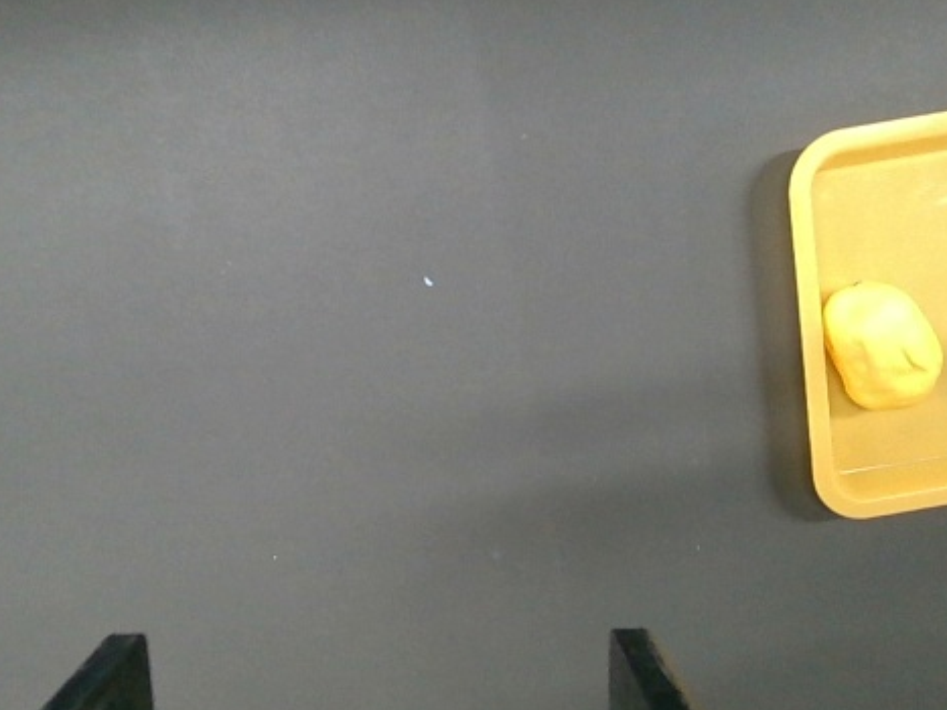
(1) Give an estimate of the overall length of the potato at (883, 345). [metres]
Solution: About 0.085 m.
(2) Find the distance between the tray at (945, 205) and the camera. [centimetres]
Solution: About 52.5 cm.
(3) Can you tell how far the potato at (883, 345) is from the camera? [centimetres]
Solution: About 49.2 cm.
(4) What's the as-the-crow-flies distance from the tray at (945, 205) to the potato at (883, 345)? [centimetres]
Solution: About 11.9 cm.
